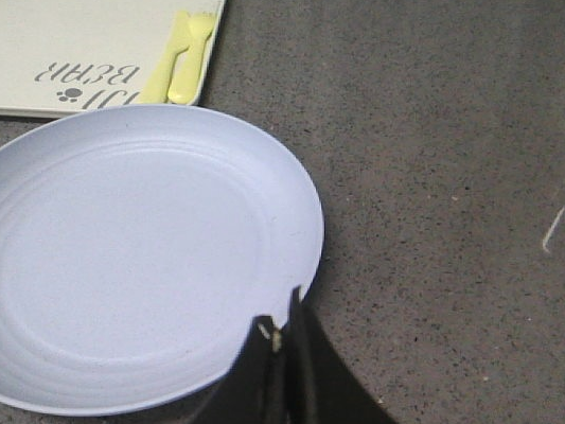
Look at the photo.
Operator: Give the depth of pixel (405, 328) relative to the camera. Use a full sentence.
Robot: The distance from the camera to pixel (405, 328) comes out to 11.5in.
Operator: Give the depth of pixel (130, 57) relative to the camera. Use a full sentence.
Robot: The distance from the camera to pixel (130, 57) comes out to 18.4in.
Operator: Give the depth of pixel (77, 66) relative to the camera. Use a full sentence.
Robot: The distance from the camera to pixel (77, 66) comes out to 18.0in.
Operator: Give the depth of pixel (250, 175) relative to the camera. Use a full sentence.
Robot: The distance from the camera to pixel (250, 175) comes out to 14.0in.
